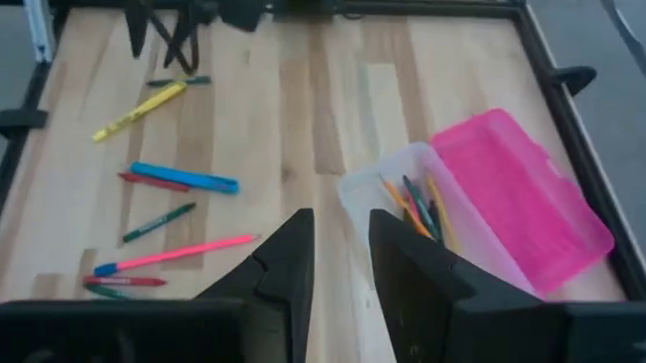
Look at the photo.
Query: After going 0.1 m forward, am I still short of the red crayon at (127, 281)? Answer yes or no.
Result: yes
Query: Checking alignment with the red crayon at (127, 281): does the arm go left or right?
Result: left
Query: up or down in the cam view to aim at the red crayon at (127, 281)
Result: down
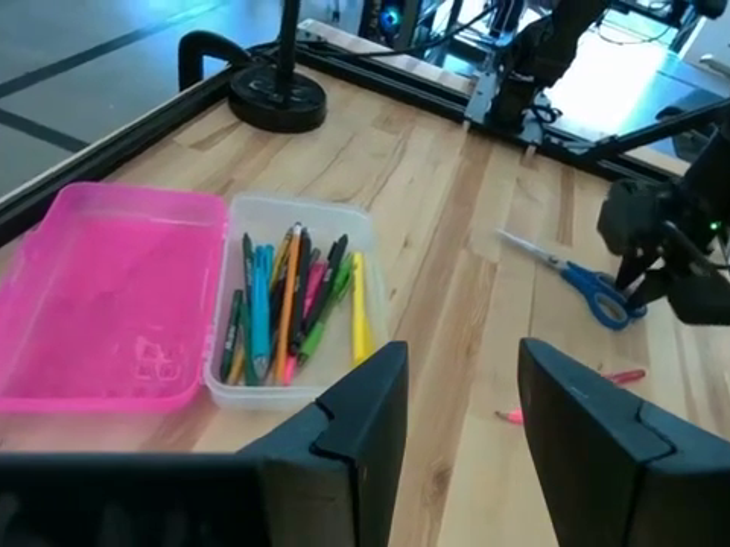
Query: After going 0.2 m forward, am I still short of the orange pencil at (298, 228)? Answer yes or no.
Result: yes
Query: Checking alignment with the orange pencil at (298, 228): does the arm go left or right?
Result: left
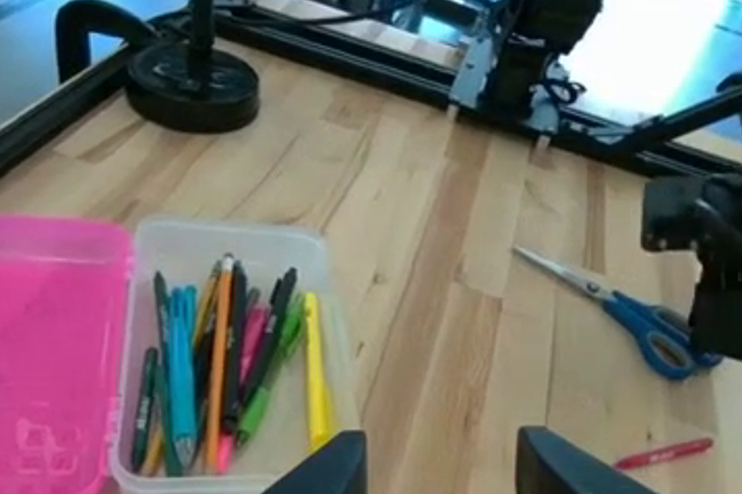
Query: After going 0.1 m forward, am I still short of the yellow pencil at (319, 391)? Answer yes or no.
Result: yes
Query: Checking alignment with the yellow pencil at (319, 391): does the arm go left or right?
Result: left
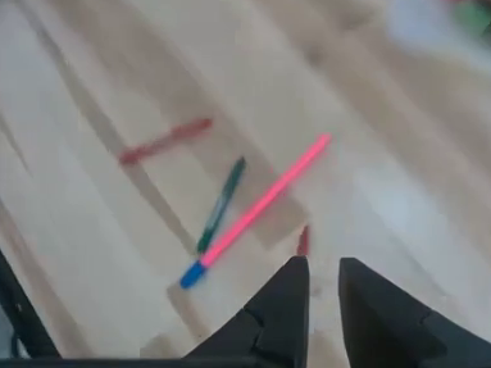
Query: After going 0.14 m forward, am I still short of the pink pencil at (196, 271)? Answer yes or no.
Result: yes
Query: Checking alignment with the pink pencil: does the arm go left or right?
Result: left
